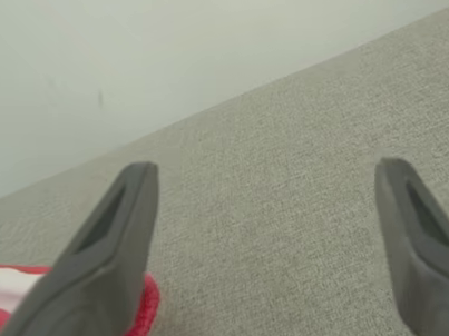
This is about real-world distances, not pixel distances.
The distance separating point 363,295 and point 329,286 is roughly 0.6 inches.
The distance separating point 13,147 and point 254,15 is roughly 11.3 inches.
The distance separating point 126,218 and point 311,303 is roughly 5.1 inches.
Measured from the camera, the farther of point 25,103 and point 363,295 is point 25,103.
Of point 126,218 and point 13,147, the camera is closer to point 126,218.
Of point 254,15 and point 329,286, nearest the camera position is point 329,286.
